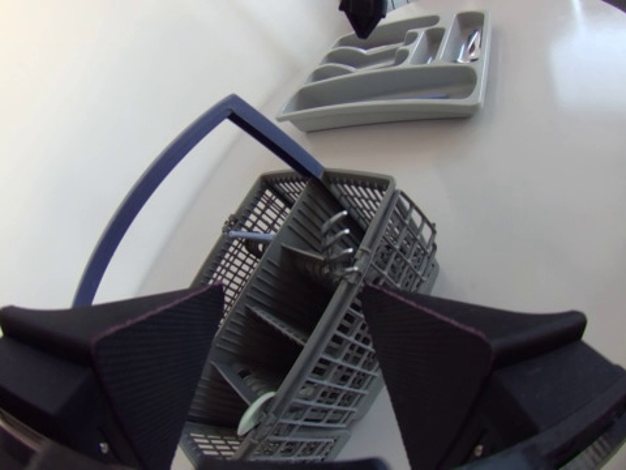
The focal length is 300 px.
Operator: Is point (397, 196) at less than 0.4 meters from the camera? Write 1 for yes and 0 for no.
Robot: 1
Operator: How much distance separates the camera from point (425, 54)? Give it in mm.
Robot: 390 millimeters
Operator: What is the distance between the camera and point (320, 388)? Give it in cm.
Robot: 15.3 centimeters
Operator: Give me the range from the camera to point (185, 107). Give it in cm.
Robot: 65.2 centimeters
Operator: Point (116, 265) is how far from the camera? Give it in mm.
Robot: 604 millimeters
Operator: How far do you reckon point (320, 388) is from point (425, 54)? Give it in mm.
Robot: 479 millimeters
